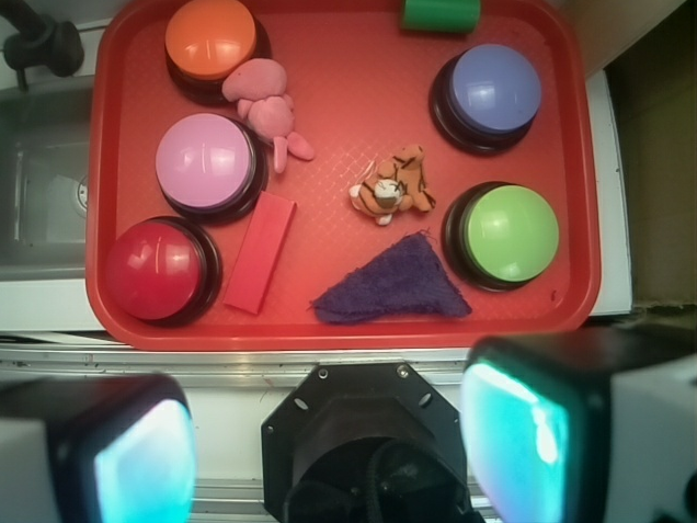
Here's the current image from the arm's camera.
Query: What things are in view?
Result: A red tray holds round buttons in several colours, a pink soft toy, a tiger soft toy, a red block, a green cylinder and a dark purple cloth, with a sink beside it and gripper parts in front.
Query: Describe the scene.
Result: A red tray sits beside a grey sink, with colourful domed buttons along its left and right sides. Between them lie small soft toys, a red block and a dark purple cloth, with a green cylinder at the top edge. The black parts of a gripper, two of them with bright bluish surfaces, show at the bottom.
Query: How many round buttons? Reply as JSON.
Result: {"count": 5}
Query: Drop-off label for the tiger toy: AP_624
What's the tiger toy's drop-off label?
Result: The tiger toy's drop-off label is AP_624.
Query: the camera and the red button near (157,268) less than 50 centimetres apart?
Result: Yes.
